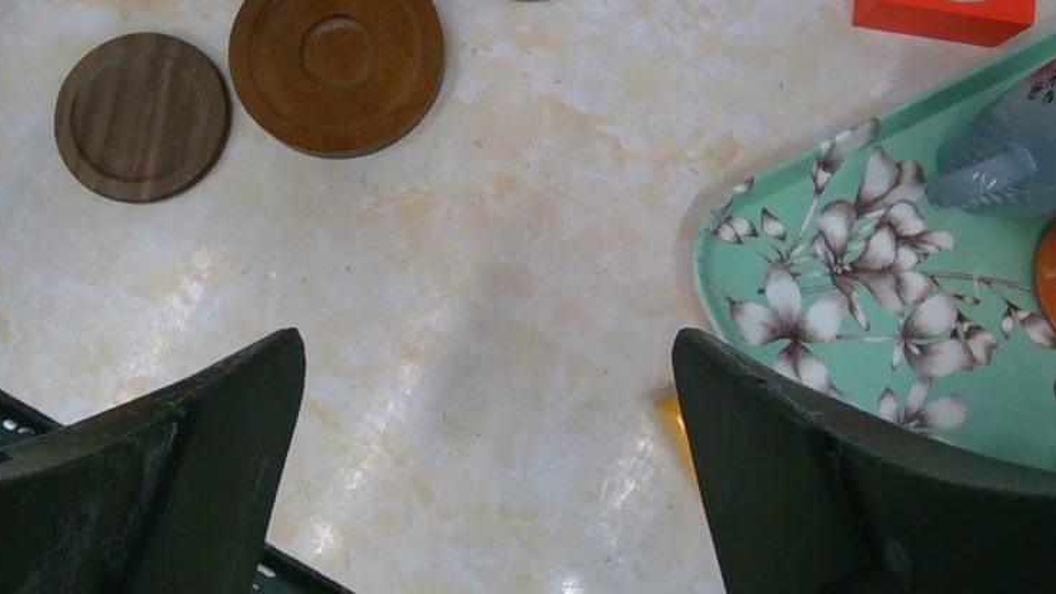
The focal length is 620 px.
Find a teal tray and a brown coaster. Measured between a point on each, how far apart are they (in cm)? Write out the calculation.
Teal tray: pixel (872, 293), depth: about 30.3 cm
Brown coaster: pixel (145, 107), depth: about 31.5 cm
Gap in the image plane: about 37.8 cm
Depth gap = 31.5 - 30.3 = 1.2 cm
Distance = sqrt(gap in the image plane^2 + depth gap^2) = sqrt(37.8^2 + 1.2^2) = 37.8 cm
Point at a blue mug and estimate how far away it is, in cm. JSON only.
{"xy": [1023, 164], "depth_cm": 23.8}
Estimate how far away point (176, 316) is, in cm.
30.8
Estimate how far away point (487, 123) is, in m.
0.318
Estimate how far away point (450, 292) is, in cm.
30.9
